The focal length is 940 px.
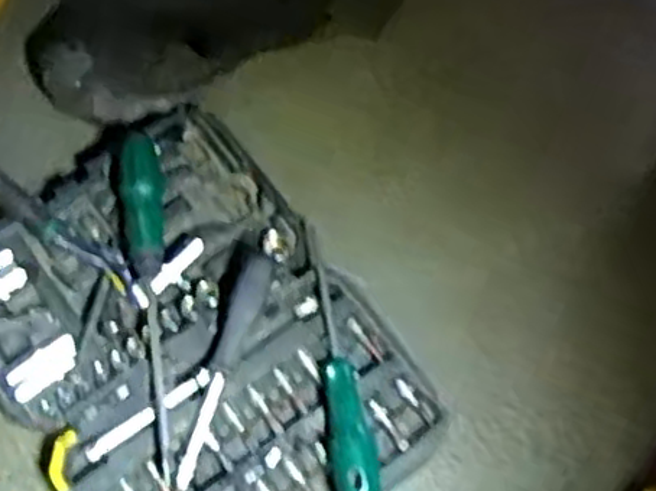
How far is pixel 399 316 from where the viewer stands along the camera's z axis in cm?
69.7

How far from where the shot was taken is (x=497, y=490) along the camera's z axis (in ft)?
2.127

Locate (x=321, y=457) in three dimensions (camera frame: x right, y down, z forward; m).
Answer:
(-0.005, 0.141, 0.623)

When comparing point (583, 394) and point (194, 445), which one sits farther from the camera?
point (583, 394)

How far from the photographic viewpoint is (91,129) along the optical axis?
0.774m

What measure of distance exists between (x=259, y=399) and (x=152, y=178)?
0.559ft

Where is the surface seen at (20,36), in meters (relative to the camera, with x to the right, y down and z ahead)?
(-0.241, -0.164, 0.724)

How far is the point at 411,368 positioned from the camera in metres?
0.653

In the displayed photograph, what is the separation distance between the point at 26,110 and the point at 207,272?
21.6 centimetres

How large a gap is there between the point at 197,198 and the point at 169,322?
0.101 metres

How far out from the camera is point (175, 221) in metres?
0.669

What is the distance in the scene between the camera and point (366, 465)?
596mm

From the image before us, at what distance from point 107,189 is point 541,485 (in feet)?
1.193

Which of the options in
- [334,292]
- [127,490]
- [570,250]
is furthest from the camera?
[570,250]

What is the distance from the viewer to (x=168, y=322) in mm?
629

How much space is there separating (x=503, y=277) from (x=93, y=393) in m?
0.320

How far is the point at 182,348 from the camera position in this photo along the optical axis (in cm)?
62.2

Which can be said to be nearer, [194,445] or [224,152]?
[194,445]

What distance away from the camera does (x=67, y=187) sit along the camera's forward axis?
663mm

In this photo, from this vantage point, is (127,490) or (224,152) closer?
(127,490)

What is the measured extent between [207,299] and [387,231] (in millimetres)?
162

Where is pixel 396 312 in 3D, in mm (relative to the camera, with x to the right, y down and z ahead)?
(49, 50, 697)

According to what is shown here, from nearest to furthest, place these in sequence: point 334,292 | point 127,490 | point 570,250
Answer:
1. point 127,490
2. point 334,292
3. point 570,250
